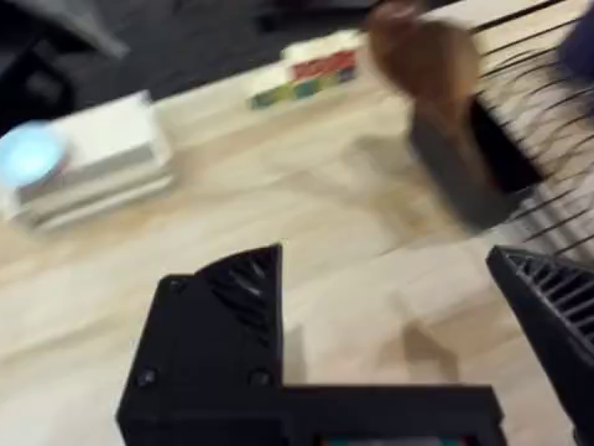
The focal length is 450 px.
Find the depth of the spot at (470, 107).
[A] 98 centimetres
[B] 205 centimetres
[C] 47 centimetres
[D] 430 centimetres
C

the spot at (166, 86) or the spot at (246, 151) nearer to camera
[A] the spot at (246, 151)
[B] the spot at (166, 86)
A

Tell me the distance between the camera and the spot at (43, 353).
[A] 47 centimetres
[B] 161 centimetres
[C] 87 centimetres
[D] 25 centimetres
A

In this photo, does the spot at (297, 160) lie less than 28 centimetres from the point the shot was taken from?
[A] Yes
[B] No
B

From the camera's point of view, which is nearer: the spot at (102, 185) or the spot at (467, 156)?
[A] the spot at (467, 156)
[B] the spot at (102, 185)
A

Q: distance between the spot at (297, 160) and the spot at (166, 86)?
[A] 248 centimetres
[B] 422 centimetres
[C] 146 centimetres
C

